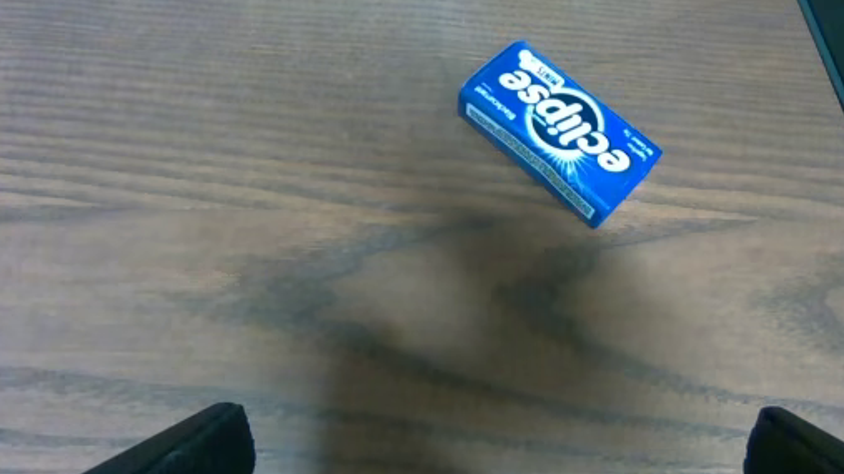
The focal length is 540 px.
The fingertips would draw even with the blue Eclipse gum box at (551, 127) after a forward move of 0.137 metres.
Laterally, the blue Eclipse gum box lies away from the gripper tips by 0.022 metres right.
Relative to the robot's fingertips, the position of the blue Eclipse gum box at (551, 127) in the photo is higher.
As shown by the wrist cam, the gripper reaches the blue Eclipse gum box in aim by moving up.
